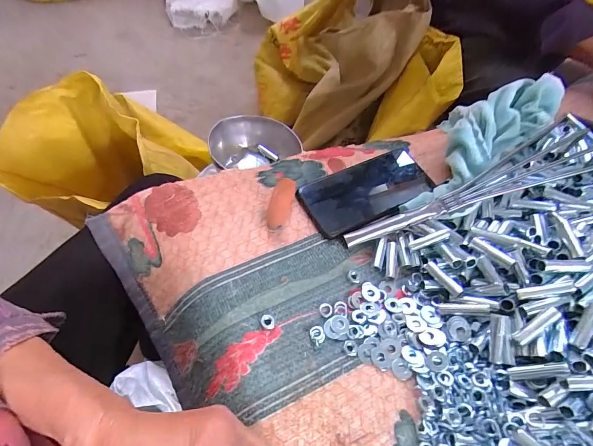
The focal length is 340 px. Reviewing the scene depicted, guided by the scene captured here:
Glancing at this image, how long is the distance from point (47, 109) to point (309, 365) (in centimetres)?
59.7

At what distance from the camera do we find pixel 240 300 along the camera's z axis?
328 mm

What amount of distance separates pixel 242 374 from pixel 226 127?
0.382m

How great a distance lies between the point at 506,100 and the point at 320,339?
367 millimetres

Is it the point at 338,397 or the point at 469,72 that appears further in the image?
the point at 469,72

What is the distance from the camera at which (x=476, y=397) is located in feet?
0.964

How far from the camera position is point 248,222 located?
1.248 ft

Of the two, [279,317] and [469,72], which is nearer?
[279,317]

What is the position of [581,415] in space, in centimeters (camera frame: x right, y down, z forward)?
(22.0, 15.0, 27.0)

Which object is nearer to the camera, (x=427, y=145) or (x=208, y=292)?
(x=208, y=292)

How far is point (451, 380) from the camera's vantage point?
0.992 ft

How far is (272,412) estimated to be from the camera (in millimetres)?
274

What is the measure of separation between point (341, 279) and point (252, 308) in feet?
0.324

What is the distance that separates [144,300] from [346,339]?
0.226 metres

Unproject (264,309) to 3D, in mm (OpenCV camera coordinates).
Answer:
(-32, 86, 327)

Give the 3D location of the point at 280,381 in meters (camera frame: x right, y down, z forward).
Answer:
(-0.015, 0.140, 0.290)

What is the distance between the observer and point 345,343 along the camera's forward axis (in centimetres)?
31.9

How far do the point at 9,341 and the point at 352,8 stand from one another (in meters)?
1.384

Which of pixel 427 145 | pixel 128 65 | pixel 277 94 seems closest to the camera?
pixel 427 145

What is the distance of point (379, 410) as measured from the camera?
0.293 metres

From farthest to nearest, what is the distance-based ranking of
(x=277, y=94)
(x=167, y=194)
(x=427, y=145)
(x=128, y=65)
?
(x=128, y=65) > (x=277, y=94) > (x=427, y=145) > (x=167, y=194)

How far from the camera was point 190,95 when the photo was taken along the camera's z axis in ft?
4.080

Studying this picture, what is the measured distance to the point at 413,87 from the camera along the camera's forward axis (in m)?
0.729
